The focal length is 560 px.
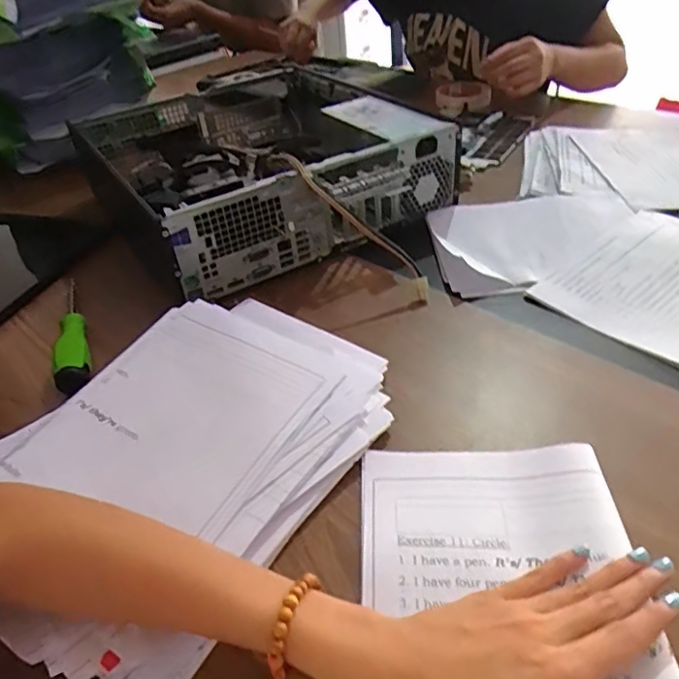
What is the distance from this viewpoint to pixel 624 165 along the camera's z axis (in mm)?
666

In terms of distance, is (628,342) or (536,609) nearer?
(536,609)

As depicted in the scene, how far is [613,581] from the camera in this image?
0.283m

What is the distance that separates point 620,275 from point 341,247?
266 mm

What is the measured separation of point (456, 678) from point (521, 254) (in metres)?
0.413

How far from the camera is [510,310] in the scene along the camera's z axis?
1.659ft

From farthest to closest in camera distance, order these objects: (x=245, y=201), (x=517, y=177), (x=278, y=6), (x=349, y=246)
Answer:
(x=278, y=6)
(x=517, y=177)
(x=349, y=246)
(x=245, y=201)

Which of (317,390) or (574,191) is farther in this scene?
(574,191)

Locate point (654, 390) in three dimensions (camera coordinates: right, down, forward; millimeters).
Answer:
(231, 37, 413)

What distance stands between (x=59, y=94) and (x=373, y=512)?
77.2cm

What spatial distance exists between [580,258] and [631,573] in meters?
0.329

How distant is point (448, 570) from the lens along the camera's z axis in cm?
31.3

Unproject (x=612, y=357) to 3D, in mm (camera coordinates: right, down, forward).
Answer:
(216, 14, 445)

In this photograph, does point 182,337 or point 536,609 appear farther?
point 182,337

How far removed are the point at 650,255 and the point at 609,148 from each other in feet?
0.787

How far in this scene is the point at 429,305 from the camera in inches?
20.12

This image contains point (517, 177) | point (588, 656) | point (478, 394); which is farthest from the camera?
point (517, 177)

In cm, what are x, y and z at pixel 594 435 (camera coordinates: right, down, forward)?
(17.6, 6.6, 39.1)

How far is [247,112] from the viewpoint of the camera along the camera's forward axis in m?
0.819

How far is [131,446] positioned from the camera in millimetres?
382

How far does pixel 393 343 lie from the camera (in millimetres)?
469

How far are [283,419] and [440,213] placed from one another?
35.0 cm

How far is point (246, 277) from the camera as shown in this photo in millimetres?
546
